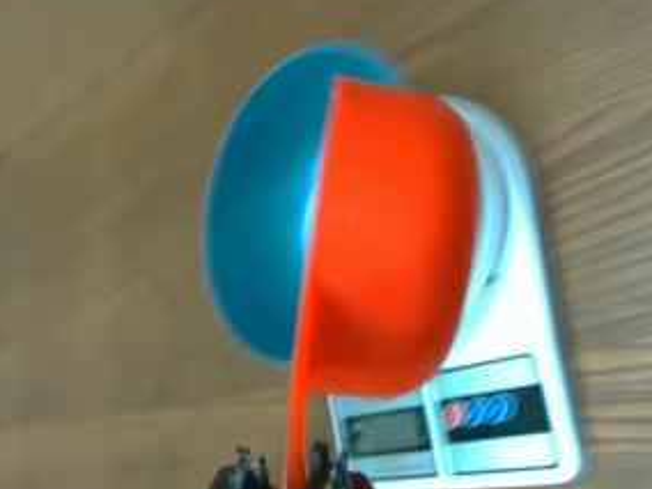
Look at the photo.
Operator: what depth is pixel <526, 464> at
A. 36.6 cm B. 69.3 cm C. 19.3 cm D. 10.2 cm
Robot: A. 36.6 cm
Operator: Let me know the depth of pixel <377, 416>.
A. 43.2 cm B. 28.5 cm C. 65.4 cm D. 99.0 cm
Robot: A. 43.2 cm
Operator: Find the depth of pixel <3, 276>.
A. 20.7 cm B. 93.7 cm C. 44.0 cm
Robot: B. 93.7 cm
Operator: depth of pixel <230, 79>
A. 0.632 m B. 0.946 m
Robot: A. 0.632 m
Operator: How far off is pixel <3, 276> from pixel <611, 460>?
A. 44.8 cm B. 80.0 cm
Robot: B. 80.0 cm
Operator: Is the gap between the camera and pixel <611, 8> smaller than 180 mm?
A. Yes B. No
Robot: B. No
